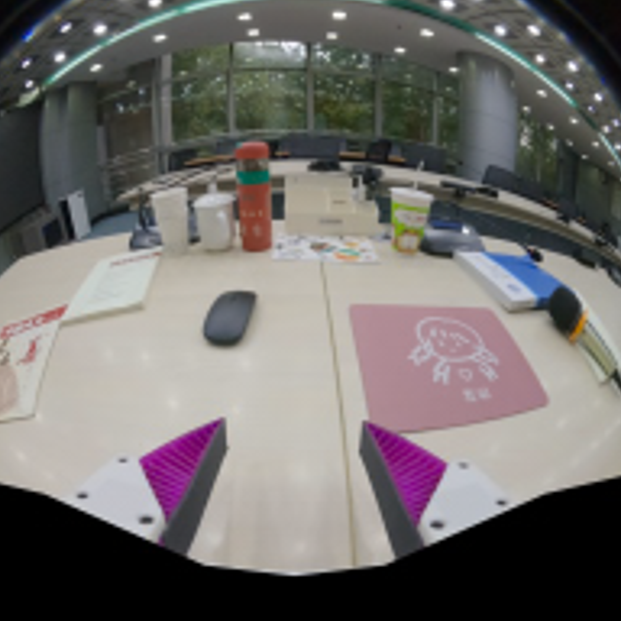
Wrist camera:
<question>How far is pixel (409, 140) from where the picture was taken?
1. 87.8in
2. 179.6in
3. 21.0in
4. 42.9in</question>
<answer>2</answer>
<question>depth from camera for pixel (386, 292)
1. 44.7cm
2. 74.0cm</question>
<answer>1</answer>
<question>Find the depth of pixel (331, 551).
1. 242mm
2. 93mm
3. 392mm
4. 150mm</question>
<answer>4</answer>
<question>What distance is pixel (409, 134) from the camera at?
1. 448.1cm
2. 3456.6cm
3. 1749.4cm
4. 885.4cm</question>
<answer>1</answer>
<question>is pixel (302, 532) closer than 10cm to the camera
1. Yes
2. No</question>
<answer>2</answer>
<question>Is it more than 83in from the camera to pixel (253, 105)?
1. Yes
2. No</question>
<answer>1</answer>
